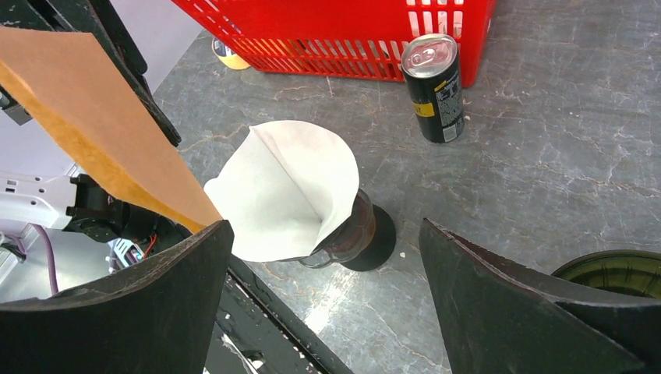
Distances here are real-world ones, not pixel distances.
the spot at (288, 115) to the spot at (386, 300) straight line: 332 mm
nearer of the spot at (131, 151) and the spot at (273, 123): the spot at (131, 151)
spatial distance the spot at (458, 113) to the spot at (131, 151): 366 mm
deeper of the spot at (455, 281) and the spot at (495, 176): the spot at (495, 176)
nearer to lens (the spot at (288, 115) / the spot at (458, 113)): the spot at (458, 113)
the spot at (386, 300) camera range: 416 mm
